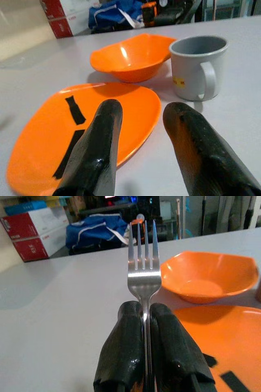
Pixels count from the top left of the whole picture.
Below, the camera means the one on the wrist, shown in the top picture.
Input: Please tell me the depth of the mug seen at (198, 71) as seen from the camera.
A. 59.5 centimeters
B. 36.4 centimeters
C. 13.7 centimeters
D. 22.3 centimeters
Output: D
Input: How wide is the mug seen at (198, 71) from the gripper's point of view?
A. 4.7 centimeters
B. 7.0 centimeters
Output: B
